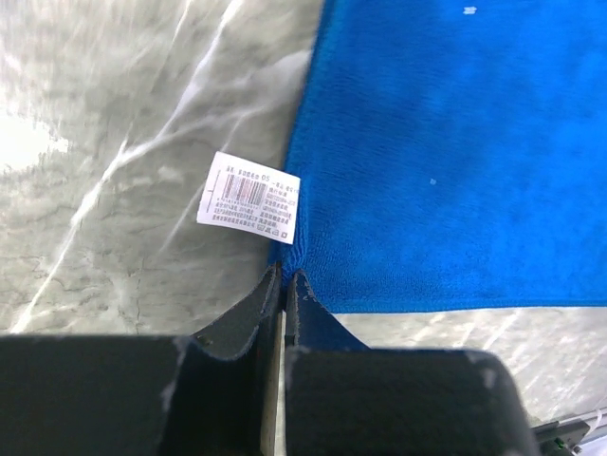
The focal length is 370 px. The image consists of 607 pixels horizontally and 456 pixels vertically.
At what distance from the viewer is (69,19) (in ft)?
0.33

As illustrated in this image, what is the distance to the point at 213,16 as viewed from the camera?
0.376 ft

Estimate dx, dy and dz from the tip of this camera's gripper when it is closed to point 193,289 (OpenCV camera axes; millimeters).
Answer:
(-39, 7, 6)

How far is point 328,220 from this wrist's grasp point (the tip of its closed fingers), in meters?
0.03

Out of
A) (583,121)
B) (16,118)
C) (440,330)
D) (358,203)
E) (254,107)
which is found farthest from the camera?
(440,330)

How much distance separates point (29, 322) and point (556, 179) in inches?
10.54

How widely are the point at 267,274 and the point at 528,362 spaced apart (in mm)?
318

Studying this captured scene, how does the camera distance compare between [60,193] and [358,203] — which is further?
[358,203]

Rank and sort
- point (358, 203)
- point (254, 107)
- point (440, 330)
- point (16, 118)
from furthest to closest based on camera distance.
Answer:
point (440, 330) → point (358, 203) → point (254, 107) → point (16, 118)

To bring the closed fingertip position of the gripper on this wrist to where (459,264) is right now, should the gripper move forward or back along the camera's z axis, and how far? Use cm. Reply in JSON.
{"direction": "forward", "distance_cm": 6.0}

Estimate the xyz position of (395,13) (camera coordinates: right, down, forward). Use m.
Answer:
(0.034, -0.080, 0.136)

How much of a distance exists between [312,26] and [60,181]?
0.323ft

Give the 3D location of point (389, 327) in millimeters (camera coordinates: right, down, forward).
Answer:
(52, 58, 223)

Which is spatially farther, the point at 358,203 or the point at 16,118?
the point at 358,203

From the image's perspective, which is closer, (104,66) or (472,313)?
(104,66)

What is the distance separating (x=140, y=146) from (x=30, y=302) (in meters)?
0.07

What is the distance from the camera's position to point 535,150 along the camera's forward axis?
19.7 cm

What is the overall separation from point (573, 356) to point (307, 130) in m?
0.40

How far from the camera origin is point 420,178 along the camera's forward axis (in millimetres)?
173

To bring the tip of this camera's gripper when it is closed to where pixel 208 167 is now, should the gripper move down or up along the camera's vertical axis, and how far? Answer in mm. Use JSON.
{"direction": "up", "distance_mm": 40}

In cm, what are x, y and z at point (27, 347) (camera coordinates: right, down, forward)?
(-2.5, 1.1, 3.3)

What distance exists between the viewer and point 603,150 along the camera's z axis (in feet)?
0.73

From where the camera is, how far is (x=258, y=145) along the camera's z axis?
0.14 metres

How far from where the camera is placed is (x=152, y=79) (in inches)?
4.53

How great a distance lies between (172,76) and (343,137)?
6.7cm

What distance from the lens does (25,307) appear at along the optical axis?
13.0 centimetres

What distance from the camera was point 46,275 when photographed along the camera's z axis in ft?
0.42
